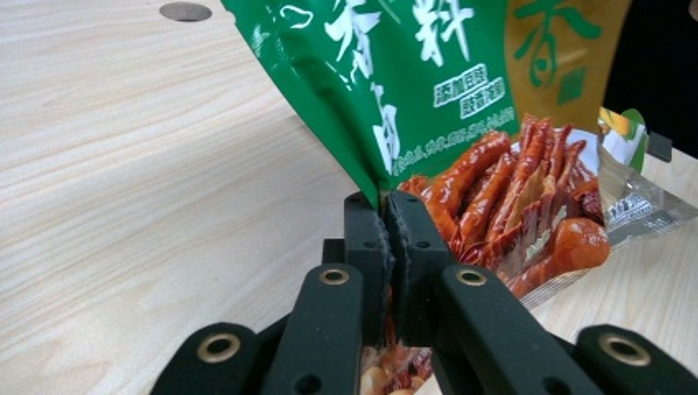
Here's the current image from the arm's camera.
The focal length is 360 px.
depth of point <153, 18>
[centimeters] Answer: 34.2 centimeters
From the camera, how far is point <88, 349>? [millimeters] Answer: 146 millimeters
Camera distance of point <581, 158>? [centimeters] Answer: 15.6 centimeters
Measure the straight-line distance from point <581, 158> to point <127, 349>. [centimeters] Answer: 21.2 centimeters
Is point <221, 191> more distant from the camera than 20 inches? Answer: nope
